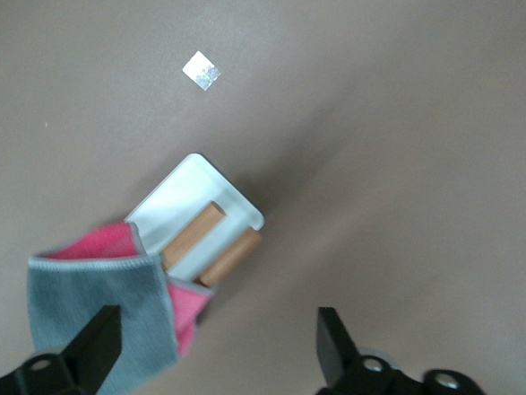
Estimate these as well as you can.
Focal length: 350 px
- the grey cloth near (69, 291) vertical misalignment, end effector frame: Down by 22 mm
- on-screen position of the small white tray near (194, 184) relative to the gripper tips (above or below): Above
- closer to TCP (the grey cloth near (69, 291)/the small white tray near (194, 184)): The grey cloth
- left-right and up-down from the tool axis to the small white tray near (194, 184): Left by 38 mm; up by 44 mm
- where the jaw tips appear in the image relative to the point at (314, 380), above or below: Above
